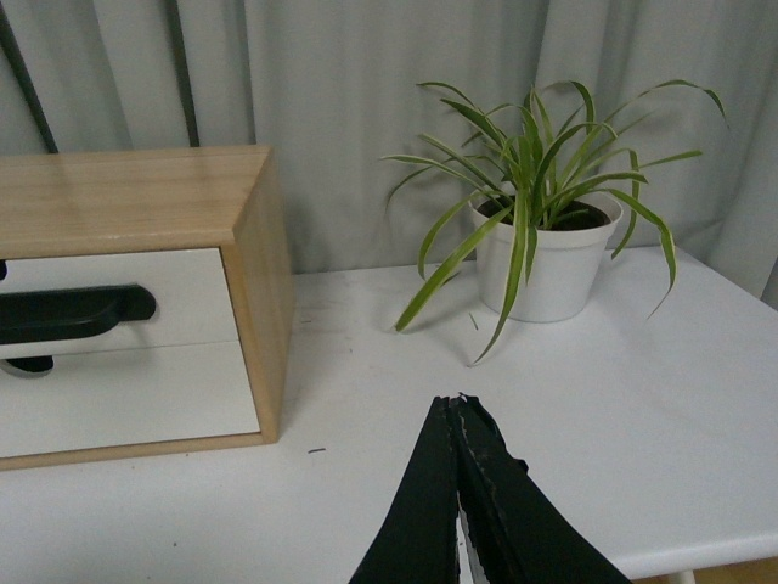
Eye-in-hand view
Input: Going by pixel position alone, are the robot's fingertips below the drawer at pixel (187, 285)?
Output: yes
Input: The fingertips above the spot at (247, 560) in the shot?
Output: yes
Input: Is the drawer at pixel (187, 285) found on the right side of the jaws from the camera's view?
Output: no
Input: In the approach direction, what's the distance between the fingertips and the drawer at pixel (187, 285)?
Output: 24.1 centimetres
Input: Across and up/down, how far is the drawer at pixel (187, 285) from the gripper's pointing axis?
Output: 16.0 centimetres to the left, 10.3 centimetres down
